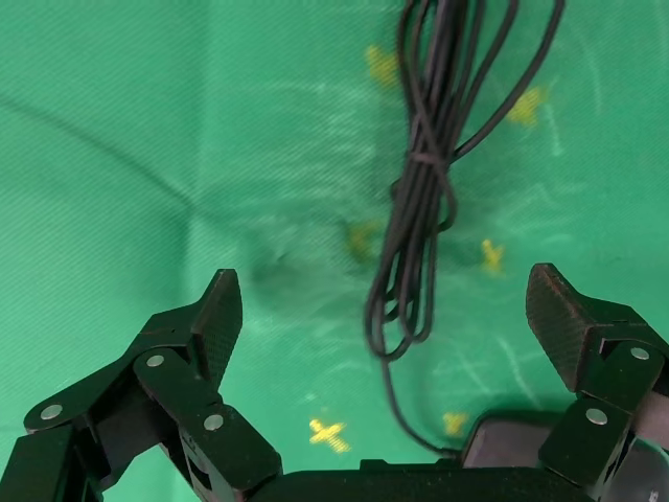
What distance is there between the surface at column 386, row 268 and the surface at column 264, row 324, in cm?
4.8 cm
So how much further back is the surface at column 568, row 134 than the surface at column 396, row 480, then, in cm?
10.0 cm
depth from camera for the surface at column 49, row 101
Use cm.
13.4 cm
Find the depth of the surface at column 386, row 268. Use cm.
16.1 cm
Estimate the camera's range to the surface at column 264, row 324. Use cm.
16.5 cm
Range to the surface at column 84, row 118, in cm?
13.7 cm
